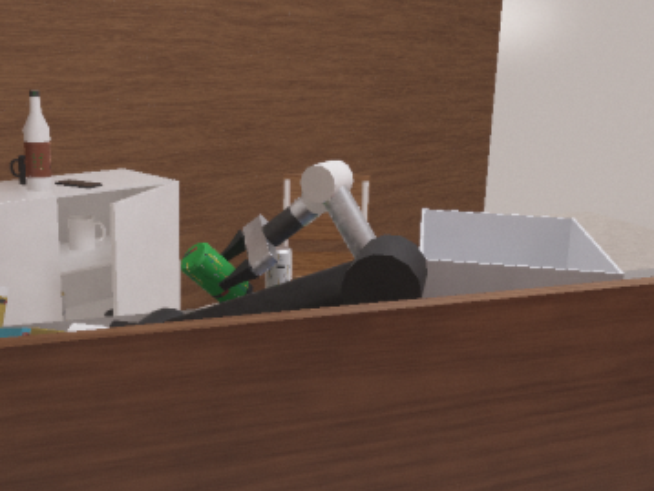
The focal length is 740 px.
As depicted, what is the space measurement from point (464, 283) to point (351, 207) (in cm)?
24.1

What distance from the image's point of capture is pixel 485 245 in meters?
1.540

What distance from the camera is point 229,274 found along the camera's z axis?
56.17 inches

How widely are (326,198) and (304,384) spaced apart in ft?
2.163

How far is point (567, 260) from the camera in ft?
5.004

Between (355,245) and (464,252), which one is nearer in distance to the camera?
(355,245)

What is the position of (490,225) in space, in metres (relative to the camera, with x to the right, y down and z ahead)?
(0.334, -0.041, 1.529)

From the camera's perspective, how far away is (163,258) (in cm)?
241.1

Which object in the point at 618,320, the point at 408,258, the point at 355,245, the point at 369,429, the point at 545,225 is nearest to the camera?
the point at 369,429

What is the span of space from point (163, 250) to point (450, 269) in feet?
4.746

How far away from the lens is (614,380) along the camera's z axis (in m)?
0.775

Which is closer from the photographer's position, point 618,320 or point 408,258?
point 618,320

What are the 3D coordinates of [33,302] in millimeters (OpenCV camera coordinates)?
(-873, 169, 2156)

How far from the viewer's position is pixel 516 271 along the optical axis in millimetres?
1144

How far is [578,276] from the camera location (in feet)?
3.717

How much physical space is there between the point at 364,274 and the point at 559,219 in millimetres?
719

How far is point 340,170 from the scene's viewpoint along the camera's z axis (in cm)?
128.3
